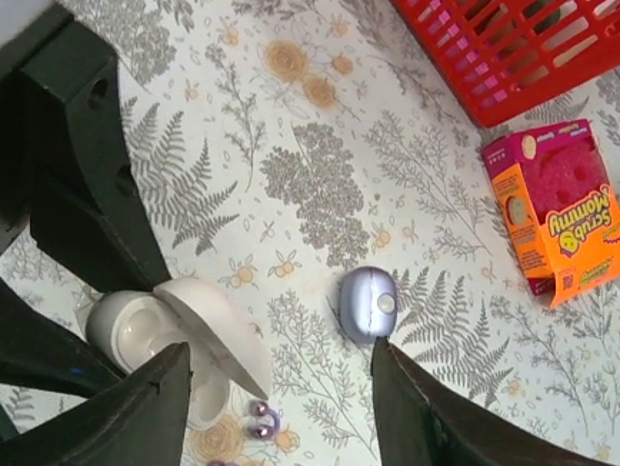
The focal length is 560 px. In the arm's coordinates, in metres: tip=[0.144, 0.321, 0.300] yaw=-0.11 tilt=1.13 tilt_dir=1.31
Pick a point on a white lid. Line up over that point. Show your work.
White lid: pixel (202, 305)
Where the gripper would land: (244, 368)
Error right in the image: about -0.017 m
Error up in the image: about 0.018 m
Image right, in the arm's axes = (cos(yaw), sin(yaw)) = (cos(-0.11), sin(-0.11)) = (0.994, -0.110)
Image up, in the arm's axes = (-sin(yaw), cos(yaw)) = (0.110, 0.994)
Move = error right * image right + error up * image up = -0.017 * (0.994, -0.110) + 0.018 * (0.110, 0.994) = (-0.015, 0.020) m
Goal = tip + move = (0.144, 0.321) + (-0.015, 0.020) = (0.129, 0.341) m
Length of the move = sqrt((-0.015)^2 + 0.020^2) = 0.025 m
Lined up already (within 0.02 m)? 0.025 >= 0.02, so no
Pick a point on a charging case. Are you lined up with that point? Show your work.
Charging case: pixel (132, 326)
Where the gripper would land: (244, 368)
Error right in the image: about -0.038 m
Error up in the image: about 0.011 m
Image right, in the arm's axes = (cos(yaw), sin(yaw)) = (cos(-0.11), sin(-0.11)) = (0.994, -0.110)
Image up, in the arm's axes = (-sin(yaw), cos(yaw)) = (0.110, 0.994)
Move = error right * image right + error up * image up = -0.038 * (0.994, -0.110) + 0.011 * (0.110, 0.994) = (-0.037, 0.015) m
Goal = tip + move = (0.144, 0.321) + (-0.037, 0.015) = (0.107, 0.336) m
Length of the move = sqrt((-0.037)^2 + 0.015^2) = 0.040 m
Lined up (within 0.02 m)? 0.040 >= 0.02, so no
